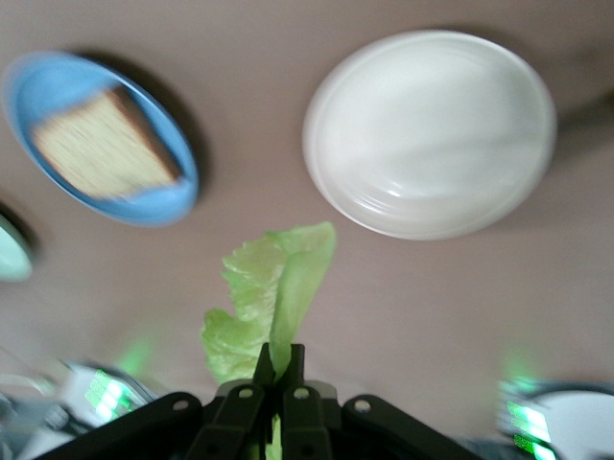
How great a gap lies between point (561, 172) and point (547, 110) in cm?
8.6

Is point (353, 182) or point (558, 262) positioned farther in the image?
point (558, 262)

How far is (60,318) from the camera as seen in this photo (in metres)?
0.772

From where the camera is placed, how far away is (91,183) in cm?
42.6

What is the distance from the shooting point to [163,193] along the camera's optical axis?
429 mm

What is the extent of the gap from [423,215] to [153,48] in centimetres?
29.8

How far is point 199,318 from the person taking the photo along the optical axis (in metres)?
0.650

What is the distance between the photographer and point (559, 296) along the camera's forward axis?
0.439 metres

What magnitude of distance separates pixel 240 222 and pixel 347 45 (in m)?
0.247

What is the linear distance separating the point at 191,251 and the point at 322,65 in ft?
1.066

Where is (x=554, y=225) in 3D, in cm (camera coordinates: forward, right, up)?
(37.2, 24.7, 0.6)

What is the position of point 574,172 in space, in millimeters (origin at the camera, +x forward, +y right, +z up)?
(329, 237, 53)

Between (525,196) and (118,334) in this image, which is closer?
(525,196)

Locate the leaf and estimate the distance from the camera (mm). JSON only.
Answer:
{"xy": [271, 298], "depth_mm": 153}

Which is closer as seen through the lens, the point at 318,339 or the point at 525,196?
the point at 525,196

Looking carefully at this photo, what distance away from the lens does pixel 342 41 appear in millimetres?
293

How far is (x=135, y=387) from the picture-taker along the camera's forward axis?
3.200 ft

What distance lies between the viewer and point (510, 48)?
273 millimetres
